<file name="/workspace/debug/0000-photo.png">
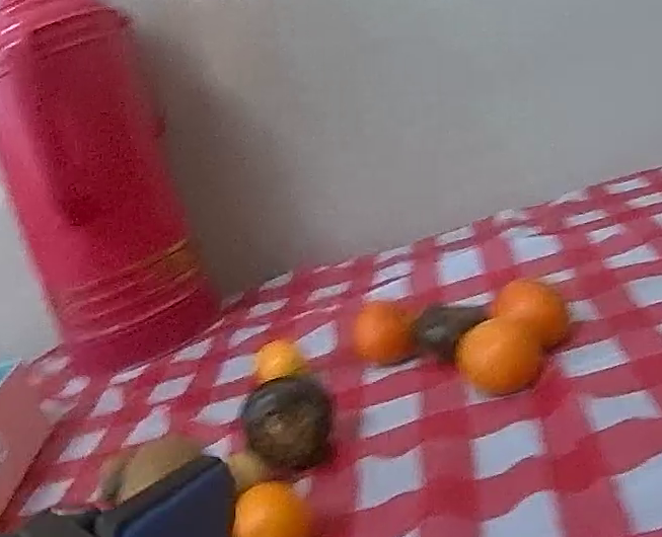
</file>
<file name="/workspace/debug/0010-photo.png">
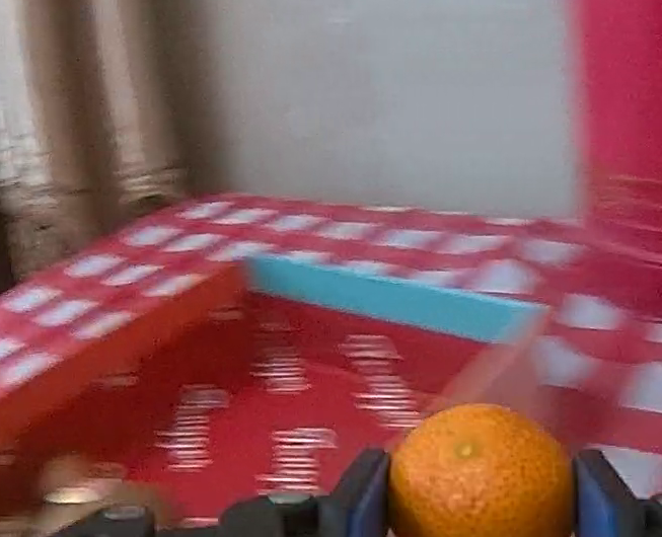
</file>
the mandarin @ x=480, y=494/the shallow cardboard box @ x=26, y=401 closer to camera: the mandarin
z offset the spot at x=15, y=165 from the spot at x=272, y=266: 14.1 inches
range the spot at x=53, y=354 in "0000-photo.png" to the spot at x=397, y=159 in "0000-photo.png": 15.4 inches
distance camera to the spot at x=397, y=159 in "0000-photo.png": 27.7 inches
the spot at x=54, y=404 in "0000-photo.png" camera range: 23.0 inches
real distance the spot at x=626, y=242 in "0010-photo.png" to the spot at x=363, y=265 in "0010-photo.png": 7.3 inches
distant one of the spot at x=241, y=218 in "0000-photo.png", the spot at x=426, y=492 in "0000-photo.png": the spot at x=241, y=218 in "0000-photo.png"
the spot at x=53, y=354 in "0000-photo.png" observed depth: 28.4 inches
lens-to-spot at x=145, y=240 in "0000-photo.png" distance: 24.2 inches
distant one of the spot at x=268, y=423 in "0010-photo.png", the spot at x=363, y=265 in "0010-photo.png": the spot at x=363, y=265 in "0010-photo.png"
